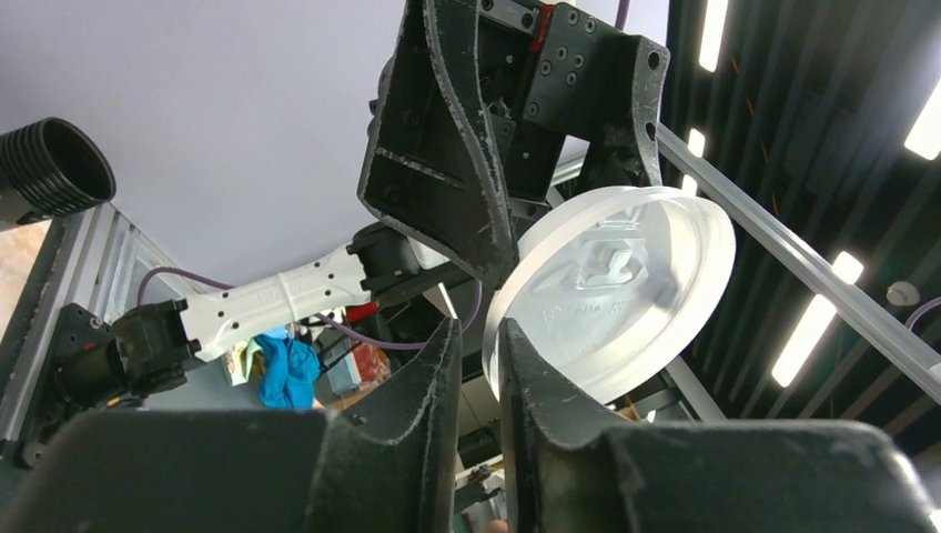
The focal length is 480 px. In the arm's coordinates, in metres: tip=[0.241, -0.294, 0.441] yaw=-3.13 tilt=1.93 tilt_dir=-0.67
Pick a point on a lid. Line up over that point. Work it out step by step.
Lid: at (621, 278)
Spot straight below the gripper: (478, 328)
Gap right in the image ≈ 0.007 m
Gap up in the image ≈ 0.018 m
Image right, in the arm's axes = (cos(yaw), sin(yaw)) = (cos(-3.13), sin(-3.13)) = (-1.000, -0.012)
Image up, in the arm's axes = (-sin(yaw), cos(yaw)) = (0.012, -1.000)
Move = gap right × image right + gap up × image up = 0.007 × (-1.000, -0.012) + 0.018 × (0.012, -1.000) = (-0.007, -0.018) m
Target = tip + move = (0.241, -0.294) + (-0.007, -0.018) = (0.234, -0.312) m
Distance to move = √((-0.007)² + (-0.018)²) = 0.019 m
Lined up already (within 0.02 m)? 0.019 < 0.02, so yes
